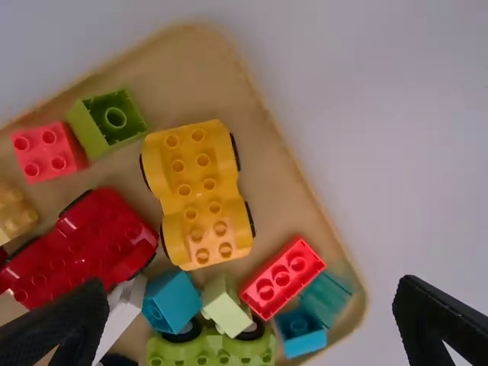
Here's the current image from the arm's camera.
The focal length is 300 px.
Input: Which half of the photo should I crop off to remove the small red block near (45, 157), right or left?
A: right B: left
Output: B
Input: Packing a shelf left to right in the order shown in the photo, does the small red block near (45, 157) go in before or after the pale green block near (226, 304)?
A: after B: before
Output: B
